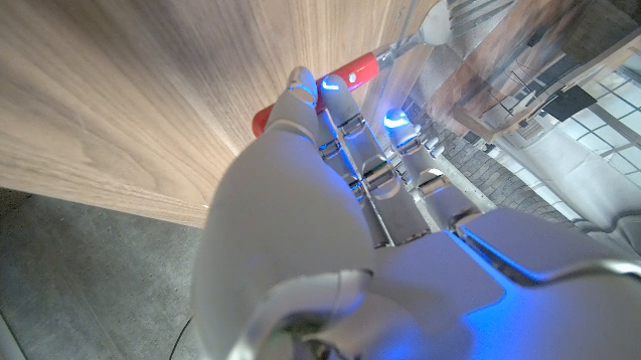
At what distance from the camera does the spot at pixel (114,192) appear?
0.187 metres.

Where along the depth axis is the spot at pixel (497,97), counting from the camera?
0.638 metres.

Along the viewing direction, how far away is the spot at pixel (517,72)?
0.578 metres.

